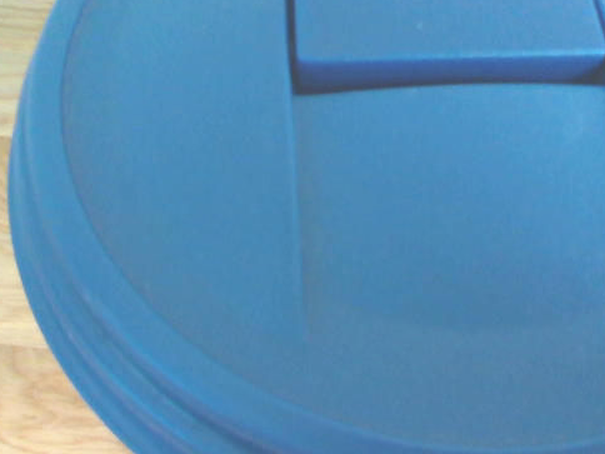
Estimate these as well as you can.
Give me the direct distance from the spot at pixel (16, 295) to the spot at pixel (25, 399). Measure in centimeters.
Best guess: 4.5 cm.
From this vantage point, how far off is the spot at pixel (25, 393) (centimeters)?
I'd say 30.0 cm.
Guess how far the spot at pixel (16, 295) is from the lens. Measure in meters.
Looks like 0.318 m.
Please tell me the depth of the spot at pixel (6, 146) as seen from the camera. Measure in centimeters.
Estimated at 35.2 cm.
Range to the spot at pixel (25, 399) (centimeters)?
Its depth is about 29.9 cm.
